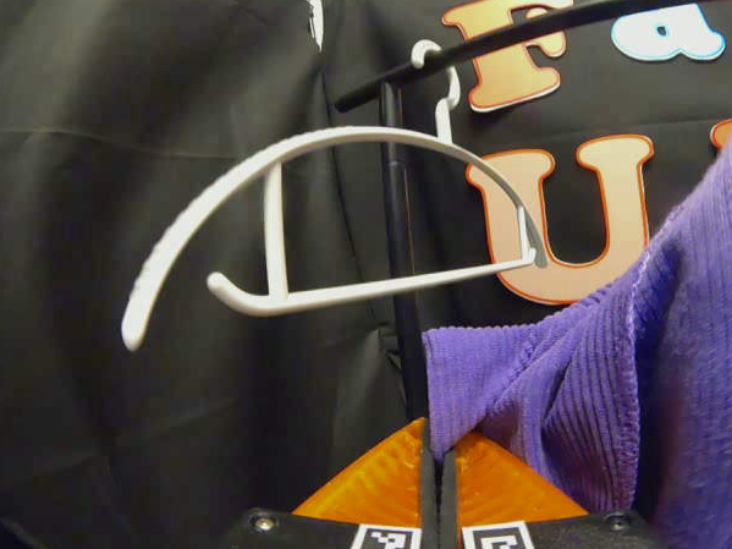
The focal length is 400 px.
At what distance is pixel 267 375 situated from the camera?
0.52 m

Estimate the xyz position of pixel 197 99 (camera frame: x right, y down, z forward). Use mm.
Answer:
(-274, -289, 507)

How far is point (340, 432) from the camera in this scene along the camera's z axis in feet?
2.00

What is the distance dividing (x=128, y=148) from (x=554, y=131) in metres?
0.65

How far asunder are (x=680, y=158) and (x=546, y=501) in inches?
25.24

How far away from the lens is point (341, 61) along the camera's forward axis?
0.82m

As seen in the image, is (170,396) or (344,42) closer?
(170,396)

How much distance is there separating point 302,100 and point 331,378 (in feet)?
2.07

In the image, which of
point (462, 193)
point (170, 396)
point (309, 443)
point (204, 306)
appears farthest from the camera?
point (462, 193)

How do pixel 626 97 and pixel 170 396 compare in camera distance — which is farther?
pixel 626 97

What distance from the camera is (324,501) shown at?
85 millimetres

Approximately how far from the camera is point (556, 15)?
17.5 centimetres

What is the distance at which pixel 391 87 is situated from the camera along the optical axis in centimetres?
27.8

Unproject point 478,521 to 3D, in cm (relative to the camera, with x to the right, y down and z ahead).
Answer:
(2.2, 6.8, 7.4)

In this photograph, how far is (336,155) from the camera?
80.6cm

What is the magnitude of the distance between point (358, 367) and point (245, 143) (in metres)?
0.48

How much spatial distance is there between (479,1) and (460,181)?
48.4 centimetres

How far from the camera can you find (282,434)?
0.52 meters

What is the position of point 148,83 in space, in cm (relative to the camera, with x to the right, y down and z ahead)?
(-32.0, -27.9, 42.0)

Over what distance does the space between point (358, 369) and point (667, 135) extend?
0.71m

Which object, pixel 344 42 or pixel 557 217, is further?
pixel 344 42

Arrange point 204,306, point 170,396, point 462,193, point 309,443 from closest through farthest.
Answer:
point 170,396 < point 204,306 < point 309,443 < point 462,193

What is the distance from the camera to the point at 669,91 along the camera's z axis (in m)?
0.44
